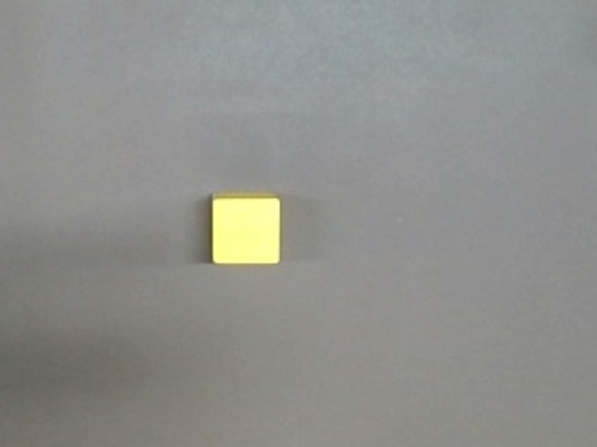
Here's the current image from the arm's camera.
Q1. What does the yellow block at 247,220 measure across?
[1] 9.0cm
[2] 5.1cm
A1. 2

